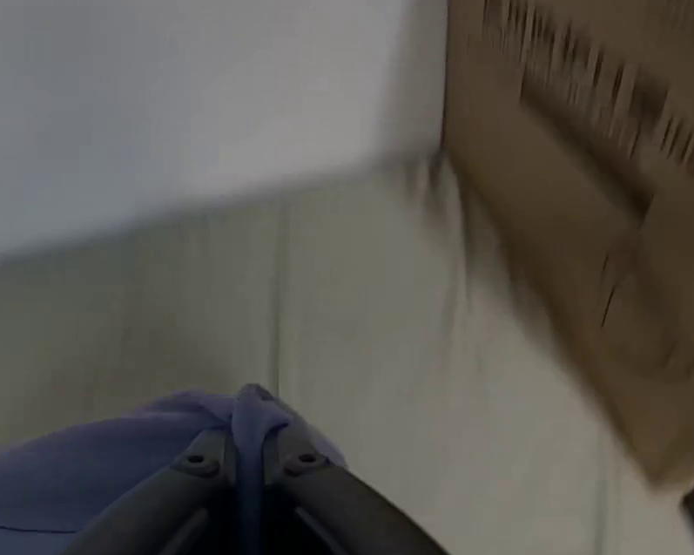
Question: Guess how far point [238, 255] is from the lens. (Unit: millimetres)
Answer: 595 millimetres

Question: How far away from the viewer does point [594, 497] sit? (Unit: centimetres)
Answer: 40.3 centimetres

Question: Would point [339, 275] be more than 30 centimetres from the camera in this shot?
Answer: yes

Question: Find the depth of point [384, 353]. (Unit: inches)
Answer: 20.0 inches

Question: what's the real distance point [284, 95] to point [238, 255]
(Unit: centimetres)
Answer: 23.0 centimetres

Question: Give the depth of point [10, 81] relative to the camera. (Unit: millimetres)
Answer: 475 millimetres

